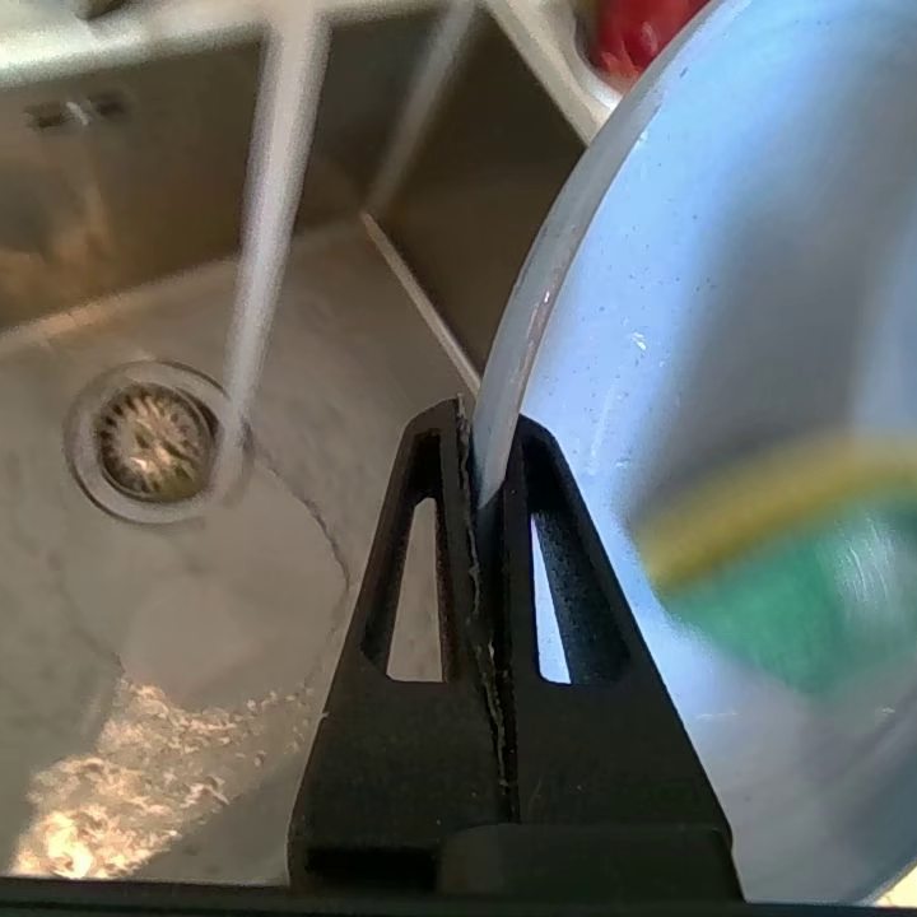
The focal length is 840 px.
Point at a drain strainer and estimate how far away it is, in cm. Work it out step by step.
Location: (145, 428)
Endpoints: (130, 365), (169, 520)
Size in pixels = sqrt((169 - 130)^2 + (520 - 365)^2) = 160 px
True size ≈ 11.5 cm
Depth = focal length * true size / size in pixels = 840 * 11.5 / 160 = 60.4 cm
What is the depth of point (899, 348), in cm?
18.8
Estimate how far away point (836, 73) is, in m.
0.149
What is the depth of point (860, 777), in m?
0.200
